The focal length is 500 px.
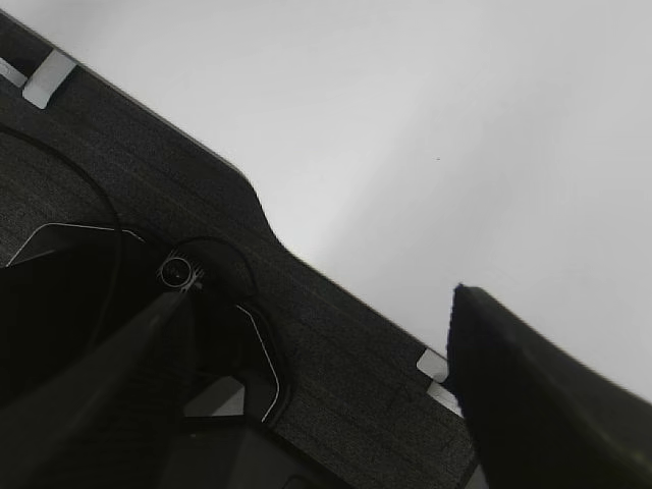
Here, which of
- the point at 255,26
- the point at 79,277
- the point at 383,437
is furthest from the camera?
the point at 383,437

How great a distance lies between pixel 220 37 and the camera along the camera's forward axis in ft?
1.007

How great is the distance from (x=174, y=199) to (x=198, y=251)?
0.108 meters

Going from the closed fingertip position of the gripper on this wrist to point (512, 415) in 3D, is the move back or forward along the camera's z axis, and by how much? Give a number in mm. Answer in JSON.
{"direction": "back", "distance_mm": 33}

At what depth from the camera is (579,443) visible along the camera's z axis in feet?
0.215

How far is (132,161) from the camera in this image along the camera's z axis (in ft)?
3.099

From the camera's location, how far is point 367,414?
0.865 meters

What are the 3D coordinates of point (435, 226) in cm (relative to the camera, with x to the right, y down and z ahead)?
(6.1, 0.0, 28.5)

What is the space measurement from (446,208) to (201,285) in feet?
1.986

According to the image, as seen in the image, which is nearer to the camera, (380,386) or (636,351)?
(636,351)

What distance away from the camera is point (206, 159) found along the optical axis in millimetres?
941

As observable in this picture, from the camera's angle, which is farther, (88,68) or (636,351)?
(88,68)

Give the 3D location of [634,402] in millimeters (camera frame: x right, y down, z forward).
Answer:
(44, 26, 73)

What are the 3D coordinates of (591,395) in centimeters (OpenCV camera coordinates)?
(3.9, 2.5, 7.5)

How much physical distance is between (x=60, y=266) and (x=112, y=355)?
2.208 ft

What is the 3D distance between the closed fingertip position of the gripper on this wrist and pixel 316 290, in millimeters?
783

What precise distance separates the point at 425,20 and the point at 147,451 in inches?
11.20

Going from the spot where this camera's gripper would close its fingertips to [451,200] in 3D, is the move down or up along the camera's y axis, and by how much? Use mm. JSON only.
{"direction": "up", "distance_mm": 40}

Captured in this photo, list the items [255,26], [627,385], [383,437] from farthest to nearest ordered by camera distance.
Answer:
[383,437] → [255,26] → [627,385]

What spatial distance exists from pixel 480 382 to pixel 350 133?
0.695 ft

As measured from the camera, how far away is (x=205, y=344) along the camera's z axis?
0.811m

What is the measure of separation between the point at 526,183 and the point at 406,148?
0.232 feet

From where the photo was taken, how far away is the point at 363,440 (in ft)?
2.819

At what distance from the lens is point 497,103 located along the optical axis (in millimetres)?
295

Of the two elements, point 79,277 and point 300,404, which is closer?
point 79,277

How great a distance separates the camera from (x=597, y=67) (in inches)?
11.71

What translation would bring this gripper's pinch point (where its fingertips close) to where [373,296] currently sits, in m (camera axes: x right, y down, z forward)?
(0.026, 0.014, 0.158)
